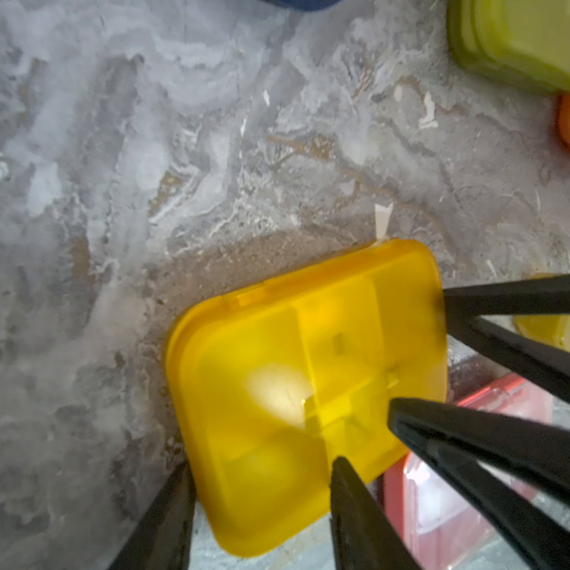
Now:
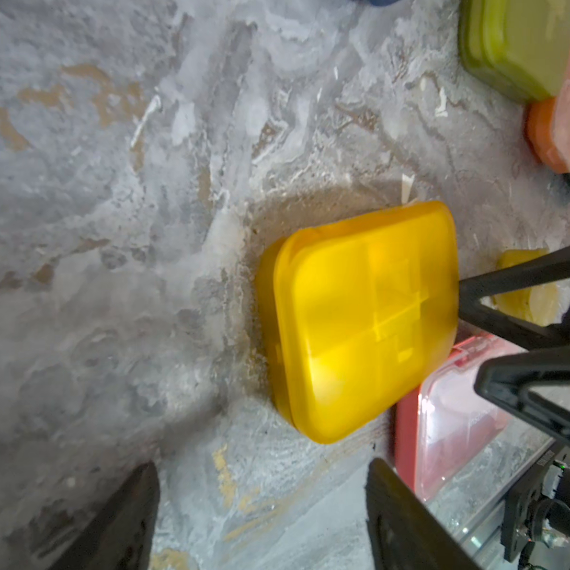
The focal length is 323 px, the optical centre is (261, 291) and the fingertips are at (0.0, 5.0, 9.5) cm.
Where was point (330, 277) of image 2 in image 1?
[242, 358]
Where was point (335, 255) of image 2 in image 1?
[248, 331]
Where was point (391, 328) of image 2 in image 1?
[343, 407]
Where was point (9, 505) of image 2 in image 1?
out of view
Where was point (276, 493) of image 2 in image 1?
out of view
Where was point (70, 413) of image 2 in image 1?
out of view
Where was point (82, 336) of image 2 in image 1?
out of view
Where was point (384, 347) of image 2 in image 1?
[335, 431]
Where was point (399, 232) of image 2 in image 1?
[351, 287]
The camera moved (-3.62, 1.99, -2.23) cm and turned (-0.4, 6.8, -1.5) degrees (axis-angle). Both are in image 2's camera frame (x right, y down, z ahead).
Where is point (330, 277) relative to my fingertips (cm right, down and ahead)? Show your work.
Match in image 1: (242, 358)
Lens distortion: small
With the camera's turn undone = (242, 358) rotated by (0.4, -6.8, 1.5) degrees = (201, 356)
Shift in x = 201 - 330 = -129 px
Pixels from centre = 201 - 261 = -60 px
Depth = (focal length × move right - pixels from centre × move ahead) / shift = (323 × (-3.62) - (-60) × (-2.23)) / (-129) = (-1169.26 - 133.8) / (-129) = -1303.06 / (-129) = 10.1 cm
Right of the camera = (x - centre x) × depth / focal length = (330 - 261) × 10.1 / 323 = 2.2 cm
Down from the camera = (y - centre y) × depth / focal length = (277 - 291) × 10.1 / 323 = -0.4 cm
Offset = (right, down, depth) - fingertips = (2.2, -0.4, 10.1) - (0.0, 5.0, 9.5) = (2.2, -5.4, 0.6) cm
If I closed now, would that point be between the fingertips? no
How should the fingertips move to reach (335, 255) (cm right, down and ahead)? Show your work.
Match in image 1: (248, 331)
Lens distortion: small
With the camera's turn undone = (248, 331) rotated by (0.4, -6.8, 1.5) degrees = (208, 328)
Shift in x = 208 - 335 = -127 px
Pixels from centre = 208 - 261 = -53 px
Depth = (focal length × move right - pixels from centre × move ahead) / shift = (323 × (-3.62) - (-53) × (-2.23)) / (-127) = (-1169.26 - 118.19) / (-127) = -1287.45 / (-127) = 10.1 cm
Right of the camera = (x - centre x) × depth / focal length = (335 - 261) × 10.1 / 323 = 2.3 cm
Down from the camera = (y - centre y) × depth / focal length = (255 - 291) × 10.1 / 323 = -1.1 cm
Offset = (right, down, depth) - fingertips = (2.3, -1.1, 10.1) - (0.0, 5.0, 9.5) = (2.3, -6.1, 0.6) cm
If I closed now, would that point be between the fingertips? no
